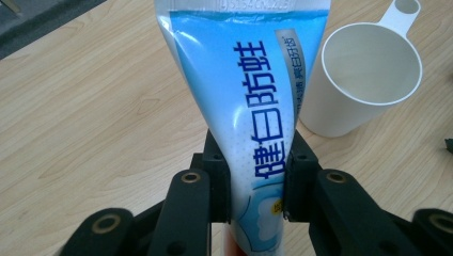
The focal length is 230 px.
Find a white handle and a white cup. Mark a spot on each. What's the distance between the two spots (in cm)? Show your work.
White handle: pixel (400, 15), depth ≈ 18.8 cm
White cup: pixel (365, 78), depth ≈ 23.3 cm
Gap in the image plane ≈ 4.2 cm
Depth gap = 23.3 − 18.8 = 4.5 cm
Straight-line distance = √(gap in the image plane² + depth gap²) = √(4.2² + 4.5²) = 6.2 cm
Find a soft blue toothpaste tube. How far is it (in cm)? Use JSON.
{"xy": [243, 44], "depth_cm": 7.8}
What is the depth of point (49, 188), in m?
0.252
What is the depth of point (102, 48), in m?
0.311
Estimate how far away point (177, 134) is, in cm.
26.7
